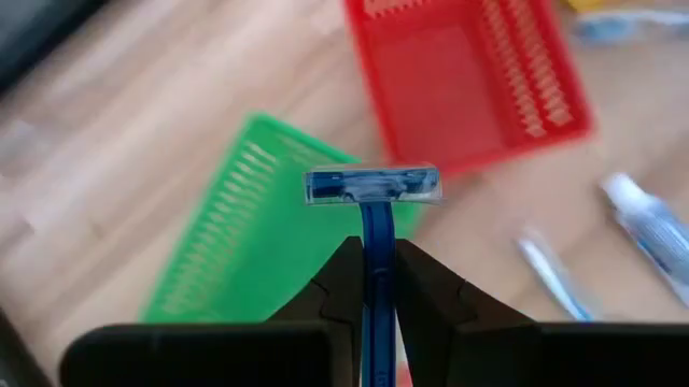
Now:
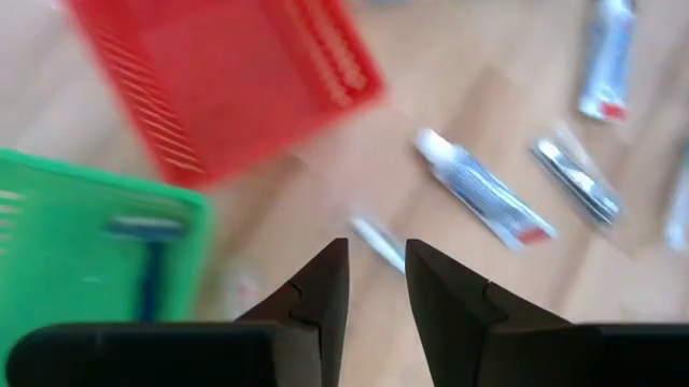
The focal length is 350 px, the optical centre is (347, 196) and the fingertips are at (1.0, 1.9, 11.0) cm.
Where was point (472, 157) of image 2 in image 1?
[670, 212]
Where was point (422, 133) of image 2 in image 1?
[614, 177]
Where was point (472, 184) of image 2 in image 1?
[664, 238]
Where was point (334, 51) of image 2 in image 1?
[544, 89]
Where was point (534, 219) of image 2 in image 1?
out of view
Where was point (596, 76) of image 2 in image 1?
out of view
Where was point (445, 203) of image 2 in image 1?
[621, 249]
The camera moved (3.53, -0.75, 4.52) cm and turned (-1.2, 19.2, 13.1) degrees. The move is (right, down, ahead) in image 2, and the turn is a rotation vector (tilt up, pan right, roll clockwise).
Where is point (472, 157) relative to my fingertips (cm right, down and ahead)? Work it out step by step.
Match in image 1: (670, 212)
Lens distortion: small, but the shift is too small to rely on once the turn is undone
Depth ≈ 22.2 cm
Right of the camera = (x − centre x) × depth ÷ focal length = (472 − 347) × 22.2 ÷ 350 = 7.9 cm
Down from the camera = (y − centre y) × depth ÷ focal length = (157 − 196) × 22.2 ÷ 350 = -2.5 cm
From the fingertips = (right, down, depth) − fingertips = (7.9, -2.5, 22.2) − (1.0, 1.9, 11.0) = (6.9, -4.4, 11.2) cm
If I closed now, would that point be between the fingertips? no
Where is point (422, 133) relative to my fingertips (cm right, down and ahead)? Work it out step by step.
Match in image 1: (614, 177)
Lens distortion: small, but the shift is too small to rely on once the turn is undone
Depth ≈ 23.5 cm
Right of the camera = (x − centre x) × depth ÷ focal length = (422 − 347) × 23.5 ÷ 350 = 5.0 cm
Down from the camera = (y − centre y) × depth ÷ focal length = (133 − 196) × 23.5 ÷ 350 = -4.2 cm
From the fingertips = (right, down, depth) − fingertips = (5.0, -4.2, 23.5) − (1.0, 1.9, 11.0) = (4.0, -6.1, 12.5) cm
If I closed now, would that point be between the fingertips? no
